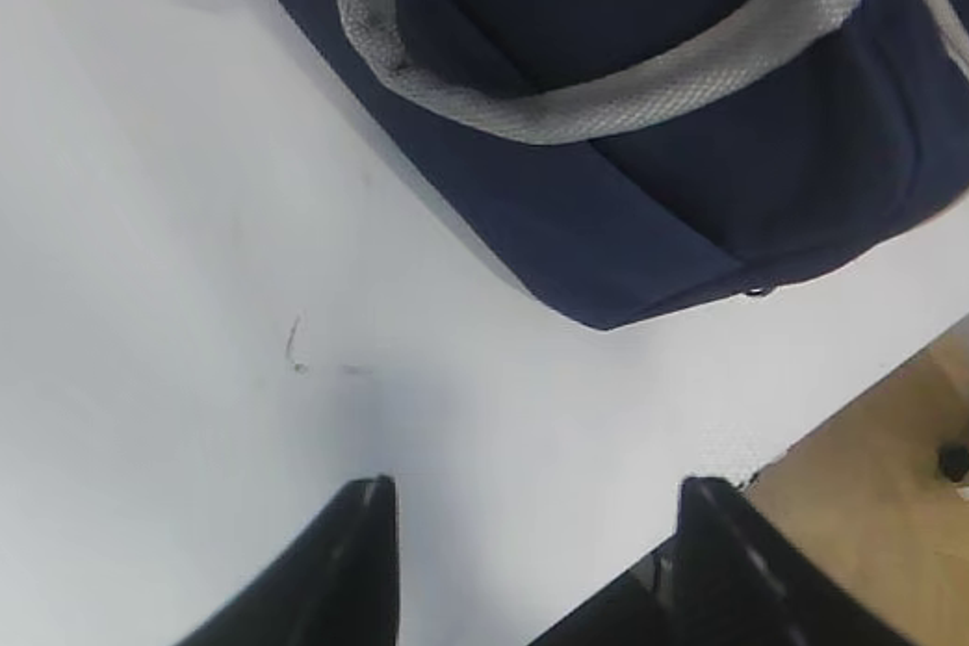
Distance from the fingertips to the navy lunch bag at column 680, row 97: 5 inches.
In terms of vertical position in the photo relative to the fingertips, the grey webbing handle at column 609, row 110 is further up.
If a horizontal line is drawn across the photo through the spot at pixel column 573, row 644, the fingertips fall above it.
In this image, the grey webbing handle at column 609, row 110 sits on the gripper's right.
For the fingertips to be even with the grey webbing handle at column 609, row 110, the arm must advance 5 inches.
